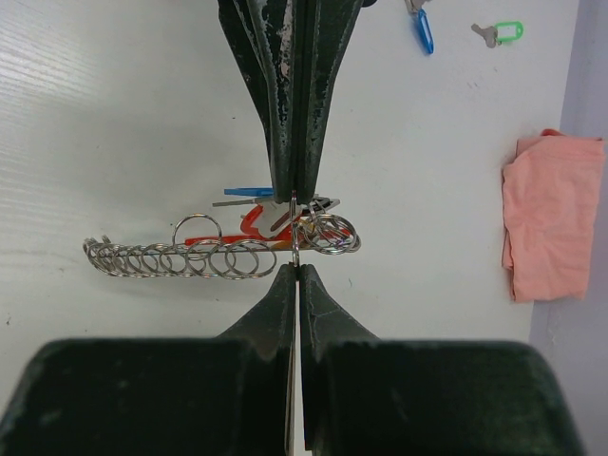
### Looking at this photo, what's the depth of pixel [171, 209]? Tell me briefly.
27 cm from the camera.

### Report the point-to-point distance between pixel [113, 144] and pixel [535, 230]. Tell me briefly.
Straight line: 52 cm.

### Give the depth of pixel [113, 144] relative to the camera. Answer in a sentence.
The depth is 24 cm.

### What depth does the camera see pixel [531, 50] at? Answer in a sentence.
I'd say 53 cm.

### distance from camera to pixel [592, 161]? Answer in a sentence.
It's about 48 cm away.

### Estimate the distance between the camera and pixel [115, 30]. Tell me briefly.
24 cm from the camera.

